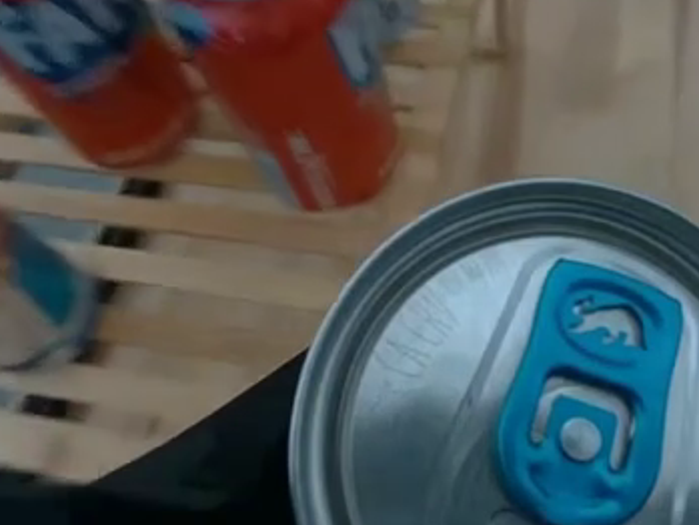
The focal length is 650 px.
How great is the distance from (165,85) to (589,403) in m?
0.279

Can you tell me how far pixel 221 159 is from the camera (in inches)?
12.73

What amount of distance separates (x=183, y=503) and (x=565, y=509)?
0.109 ft

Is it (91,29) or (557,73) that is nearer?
(91,29)

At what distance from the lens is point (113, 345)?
29.1 cm

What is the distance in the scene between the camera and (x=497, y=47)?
0.532 m

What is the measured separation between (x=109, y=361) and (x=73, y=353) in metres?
0.014

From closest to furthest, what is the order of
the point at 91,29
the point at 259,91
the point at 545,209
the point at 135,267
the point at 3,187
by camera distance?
1. the point at 545,209
2. the point at 259,91
3. the point at 91,29
4. the point at 135,267
5. the point at 3,187

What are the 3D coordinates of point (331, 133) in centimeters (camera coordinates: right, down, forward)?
(-0.6, -4.8, 24.4)

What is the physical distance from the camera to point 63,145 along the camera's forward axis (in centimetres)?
34.8

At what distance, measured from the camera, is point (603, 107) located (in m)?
0.484

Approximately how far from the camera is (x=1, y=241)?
0.796 ft

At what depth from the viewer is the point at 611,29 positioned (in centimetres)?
51.6

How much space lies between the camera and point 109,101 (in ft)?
0.941

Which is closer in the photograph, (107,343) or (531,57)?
(107,343)

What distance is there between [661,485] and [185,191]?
0.289 meters

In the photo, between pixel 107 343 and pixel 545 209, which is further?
pixel 107 343

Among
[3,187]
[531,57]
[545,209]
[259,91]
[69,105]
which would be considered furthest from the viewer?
[531,57]

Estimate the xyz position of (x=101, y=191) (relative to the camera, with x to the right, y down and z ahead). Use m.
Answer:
(-0.116, -0.034, 0.332)

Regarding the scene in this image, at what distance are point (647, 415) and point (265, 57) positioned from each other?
6.93 inches

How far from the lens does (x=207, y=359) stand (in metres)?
0.279

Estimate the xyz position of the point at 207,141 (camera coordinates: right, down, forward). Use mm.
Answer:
(-68, -60, 335)

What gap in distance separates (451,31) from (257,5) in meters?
0.160
